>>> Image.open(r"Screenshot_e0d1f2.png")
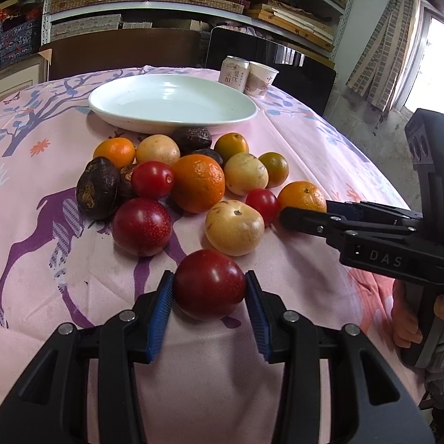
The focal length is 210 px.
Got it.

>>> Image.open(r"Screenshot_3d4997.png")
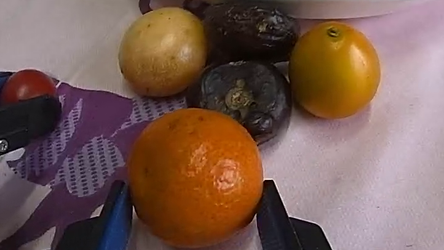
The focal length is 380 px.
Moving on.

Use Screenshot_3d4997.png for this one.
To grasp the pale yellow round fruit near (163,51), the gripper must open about 4.2 centimeters.
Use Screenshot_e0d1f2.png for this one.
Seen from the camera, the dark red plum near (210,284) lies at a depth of 10.2 centimeters.
